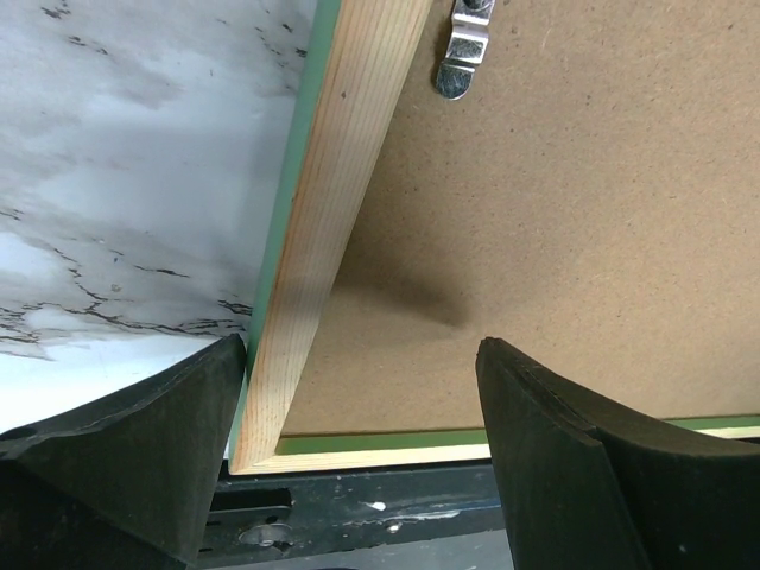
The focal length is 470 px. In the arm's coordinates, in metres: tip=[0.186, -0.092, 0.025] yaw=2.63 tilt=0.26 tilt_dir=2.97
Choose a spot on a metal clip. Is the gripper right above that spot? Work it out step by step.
Metal clip: at (466, 62)
Spot straight below the gripper: (357, 329)
Error right in the picture ≈ 0.028 m
Error up in the picture ≈ 0.082 m
Picture right, in the arm's axes = (cos(yaw), sin(yaw)) = (cos(2.63), sin(2.63)) = (-0.872, 0.490)
Picture up, in the arm's axes = (-sin(yaw), cos(yaw)) = (-0.490, -0.872)
Move = error right × picture right + error up × picture up = 0.028 × (-0.872, 0.490) + 0.082 × (-0.490, -0.872) = (-0.065, -0.058) m
Target = tip + move = (0.186, -0.092) + (-0.065, -0.058) = (0.121, -0.150) m
Distance to move = √((-0.065)² + (-0.058)²) = 0.087 m
Lined up (within 0.02 m)? 0.087 ≥ 0.02, so no
